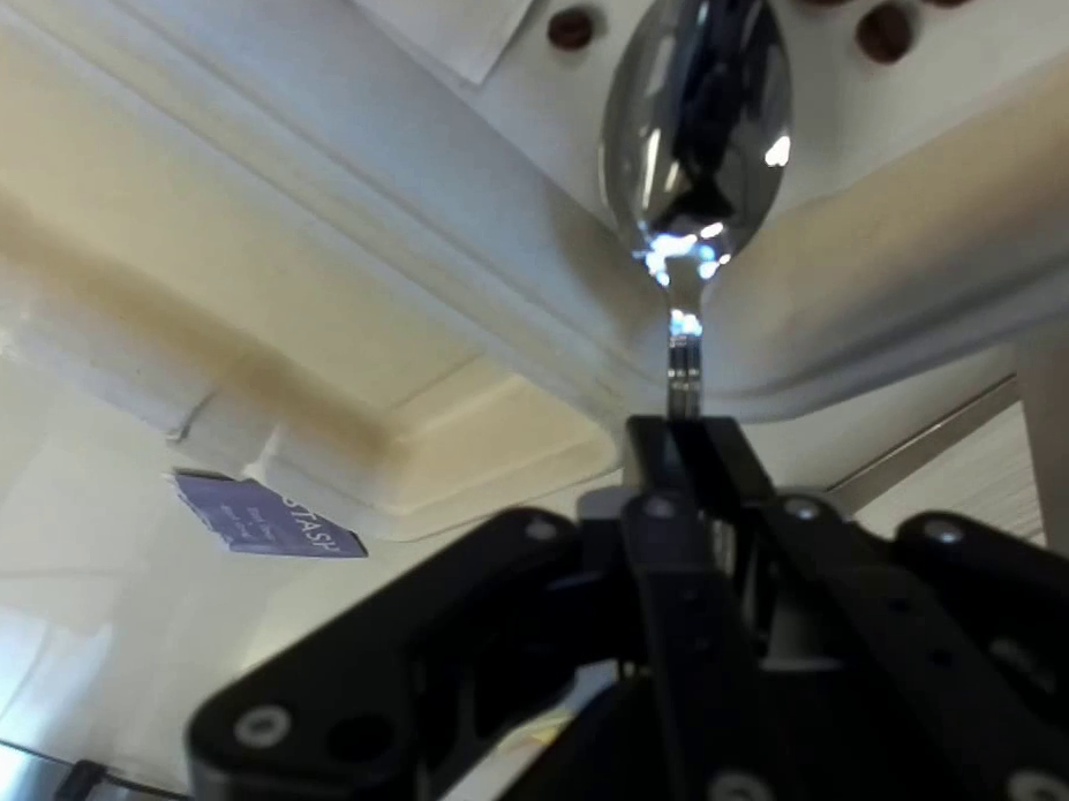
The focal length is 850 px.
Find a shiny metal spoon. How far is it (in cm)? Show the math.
Location: (695, 130)
Opposite edges: (603, 194), (775, 194)
Apparent size = 775 − 603 = 172 px
Physical size ≈ 3.4 cm
Depth = focal length × physical size / apparent size = 850 × 3.4 / 172 = 16.8 cm
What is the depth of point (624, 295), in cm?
22.4
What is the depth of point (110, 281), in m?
0.286
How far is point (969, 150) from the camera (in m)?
0.170
